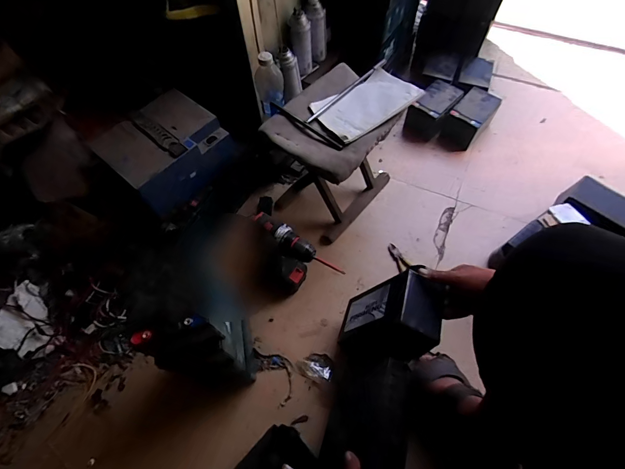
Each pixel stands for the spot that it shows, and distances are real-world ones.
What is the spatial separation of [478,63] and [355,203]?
25.26 inches

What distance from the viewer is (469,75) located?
1.075 meters

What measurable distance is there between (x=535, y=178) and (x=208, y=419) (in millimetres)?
1093

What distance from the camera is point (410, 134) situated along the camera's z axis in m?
1.074

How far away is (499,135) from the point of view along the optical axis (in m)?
1.112

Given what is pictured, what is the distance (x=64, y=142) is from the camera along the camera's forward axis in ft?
2.301

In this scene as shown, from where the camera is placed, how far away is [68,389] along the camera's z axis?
744 mm

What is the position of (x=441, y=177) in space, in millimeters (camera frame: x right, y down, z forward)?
(383, -170, 1008)

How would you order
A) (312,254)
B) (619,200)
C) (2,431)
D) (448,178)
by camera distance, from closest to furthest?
1. (312,254)
2. (2,431)
3. (619,200)
4. (448,178)

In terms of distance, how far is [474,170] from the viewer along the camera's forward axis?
1.023m

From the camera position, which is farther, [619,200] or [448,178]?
[448,178]

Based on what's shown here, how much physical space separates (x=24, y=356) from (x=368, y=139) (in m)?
0.889

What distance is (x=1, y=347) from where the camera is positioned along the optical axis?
745 mm

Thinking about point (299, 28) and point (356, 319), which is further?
point (299, 28)

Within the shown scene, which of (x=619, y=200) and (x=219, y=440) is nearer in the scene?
(x=219, y=440)

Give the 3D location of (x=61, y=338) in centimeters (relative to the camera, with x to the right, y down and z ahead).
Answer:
(-57.1, 23.7, 77.3)

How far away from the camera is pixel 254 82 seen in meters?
0.797

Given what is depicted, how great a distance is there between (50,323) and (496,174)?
124.0 cm

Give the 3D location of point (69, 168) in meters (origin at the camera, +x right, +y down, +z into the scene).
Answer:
(-0.513, -0.139, 0.717)

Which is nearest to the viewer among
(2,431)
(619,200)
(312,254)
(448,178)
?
(312,254)

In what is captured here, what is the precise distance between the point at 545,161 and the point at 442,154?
1.044 ft

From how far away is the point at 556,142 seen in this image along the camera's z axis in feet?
3.535

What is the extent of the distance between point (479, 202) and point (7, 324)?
3.963 ft
